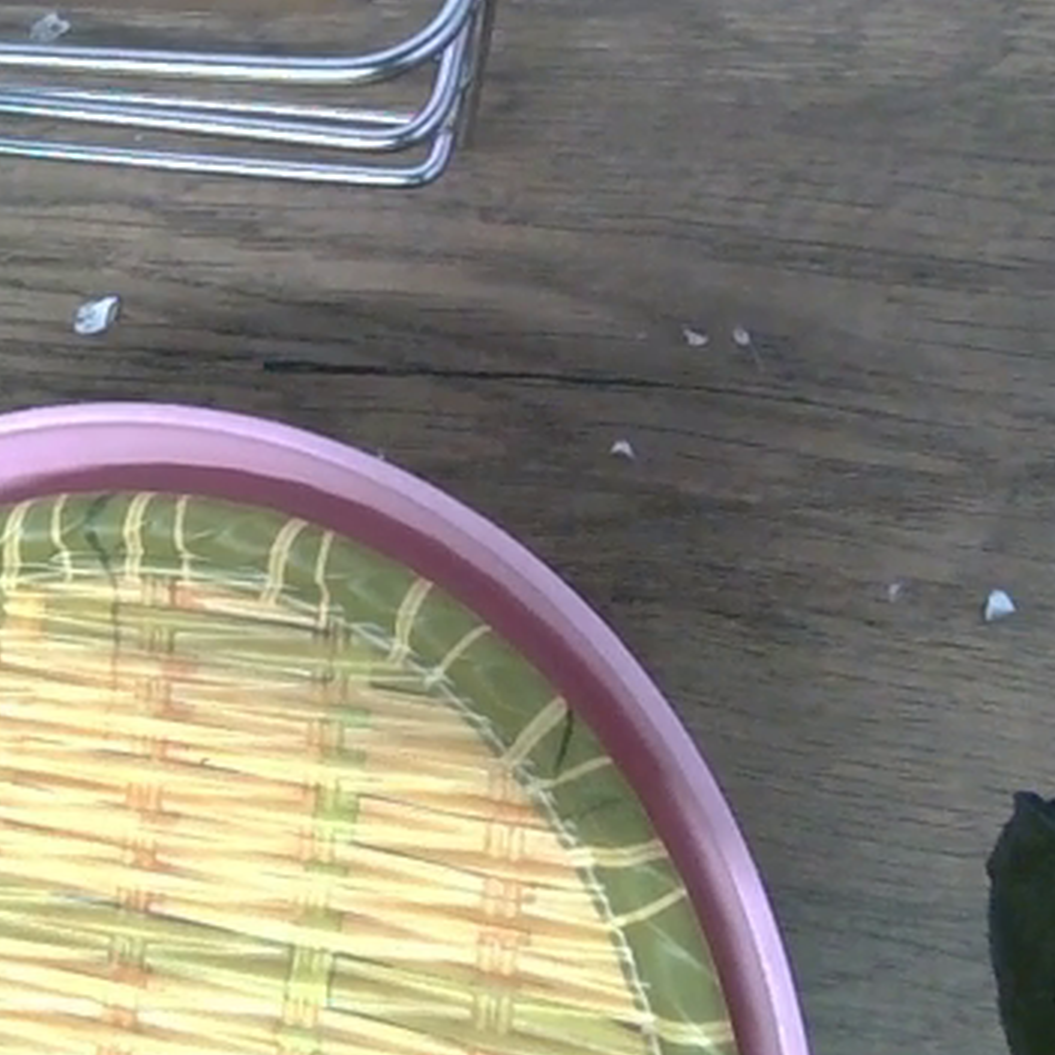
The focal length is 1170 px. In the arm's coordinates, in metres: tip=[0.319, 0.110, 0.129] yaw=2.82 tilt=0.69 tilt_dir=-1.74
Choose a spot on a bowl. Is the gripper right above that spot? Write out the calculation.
Bowl: pixel (322, 849)
Where the gripper would land: (504, 813)
Gap right in the picture ≈ -0.027 m
Gap up in the picture ≈ -0.006 m
Picture right, in the arm's axes = (cos(yaw), sin(yaw)) = (cos(2.82), sin(2.82)) = (-0.949, 0.316)
Picture up, in the arm's axes = (-sin(yaw), cos(yaw)) = (-0.316, -0.949)
Move = gap right · picture right + gap up · picture up = -0.027 · (-0.949, 0.316) + (-0.006) · (-0.316, -0.949) = (0.028, -0.003) m
New position = tip + move = (0.319, 0.110) + (0.028, -0.003) = (0.347, 0.107) m
Length of the move = √(0.028² + (-0.003)²) = 0.028 m
Lined up (within 0.02 m)? 0.028 ≥ 0.02, so no
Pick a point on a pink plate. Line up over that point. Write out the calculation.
Pink plate: pixel (61, 448)
Where the gripper would land: (504, 813)
Gap right in the picture ≈ -0.067 m
Gap up in the picture ≈ 0.053 m
Picture right, in the arm's axes = (cos(yaw), sin(yaw)) = (cos(2.82), sin(2.82)) = (-0.949, 0.316)
Picture up, in the arm's axes = (-sin(yaw), cos(yaw)) = (-0.316, -0.949)
Move = gap right · picture right + gap up · picture up = -0.067 · (-0.949, 0.316) + 0.053 · (-0.316, -0.949) = (0.047, -0.071) m
New position = tip + move = (0.319, 0.110) + (0.047, -0.071) = (0.366, 0.039) m
Length of the move = √(0.047² + (-0.071)²) = 0.085 m
Already lined up (within 0.02 m)? 0.085 ≥ 0.02, so no
